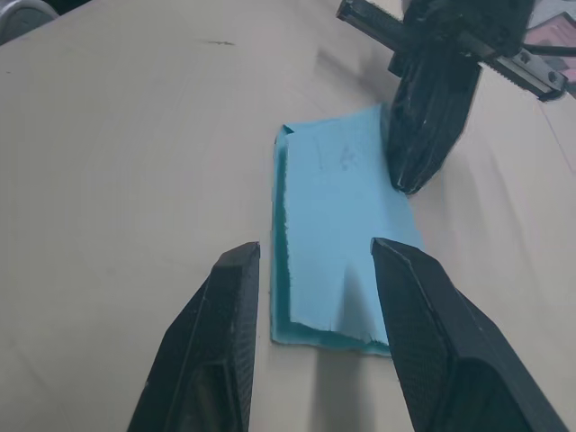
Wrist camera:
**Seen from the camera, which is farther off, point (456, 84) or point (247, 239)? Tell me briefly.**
Point (456, 84), I'd say.

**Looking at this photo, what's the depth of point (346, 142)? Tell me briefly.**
Maybe 164 mm.

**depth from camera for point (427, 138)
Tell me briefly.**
About 159 mm from the camera.

